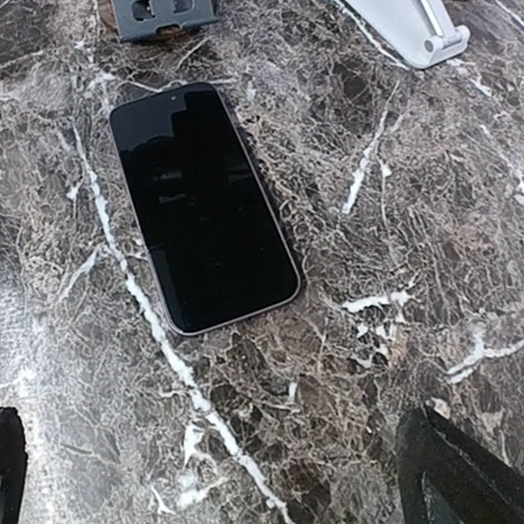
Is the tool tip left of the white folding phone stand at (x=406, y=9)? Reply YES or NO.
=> YES.
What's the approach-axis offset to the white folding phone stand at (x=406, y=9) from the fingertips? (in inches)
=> Around 11.2 in forward.
